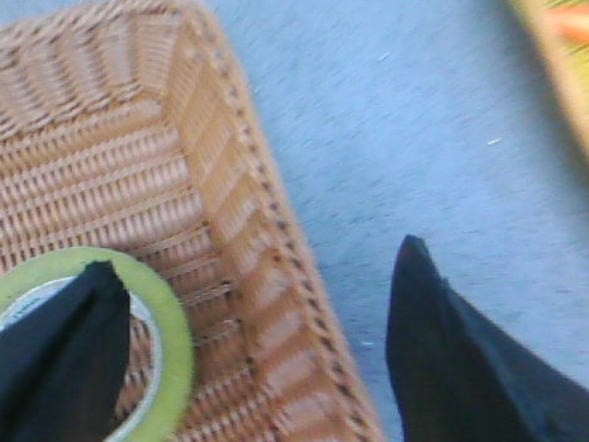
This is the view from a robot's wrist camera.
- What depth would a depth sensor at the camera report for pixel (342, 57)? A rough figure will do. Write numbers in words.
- Four hundred forty-one millimetres.
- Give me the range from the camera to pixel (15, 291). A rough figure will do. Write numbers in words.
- Two hundred ninety-nine millimetres.
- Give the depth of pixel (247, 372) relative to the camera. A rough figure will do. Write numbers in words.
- Three hundred forty-eight millimetres.
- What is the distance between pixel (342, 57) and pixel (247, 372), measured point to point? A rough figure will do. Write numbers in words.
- Two hundred twenty-nine millimetres.
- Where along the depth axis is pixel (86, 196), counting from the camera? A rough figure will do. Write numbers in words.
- Three hundred seventy-one millimetres.
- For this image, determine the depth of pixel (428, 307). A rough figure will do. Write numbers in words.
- One hundred four millimetres.
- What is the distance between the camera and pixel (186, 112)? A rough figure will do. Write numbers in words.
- Three hundred seventy-two millimetres.
